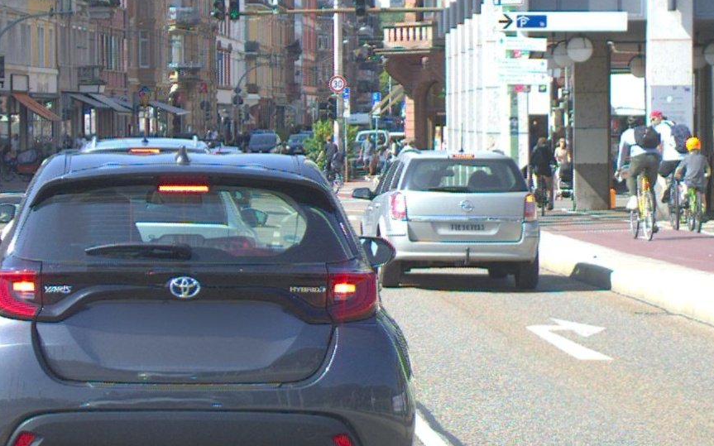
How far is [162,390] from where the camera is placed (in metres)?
10.4

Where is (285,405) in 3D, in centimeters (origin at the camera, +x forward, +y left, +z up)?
(1034, 26, -66)

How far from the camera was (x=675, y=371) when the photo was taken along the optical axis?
19721 mm

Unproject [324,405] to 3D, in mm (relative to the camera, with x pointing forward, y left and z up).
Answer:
(10352, 118, -659)

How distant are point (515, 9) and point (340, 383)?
39499 millimetres

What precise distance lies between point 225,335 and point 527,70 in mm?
39530

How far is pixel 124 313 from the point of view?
1039cm

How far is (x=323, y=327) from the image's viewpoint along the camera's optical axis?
411 inches

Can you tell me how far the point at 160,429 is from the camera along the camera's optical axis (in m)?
10.3

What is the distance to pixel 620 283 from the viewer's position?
30.9 m

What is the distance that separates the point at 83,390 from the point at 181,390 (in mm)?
357

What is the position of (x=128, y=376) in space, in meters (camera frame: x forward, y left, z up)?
(10.34, 0.83, -0.56)

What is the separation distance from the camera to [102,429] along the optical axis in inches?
404

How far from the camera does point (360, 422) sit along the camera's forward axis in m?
10.3

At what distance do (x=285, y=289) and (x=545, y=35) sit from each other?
3932 cm

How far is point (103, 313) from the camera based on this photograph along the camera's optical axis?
1029 cm

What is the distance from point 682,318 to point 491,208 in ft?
14.1
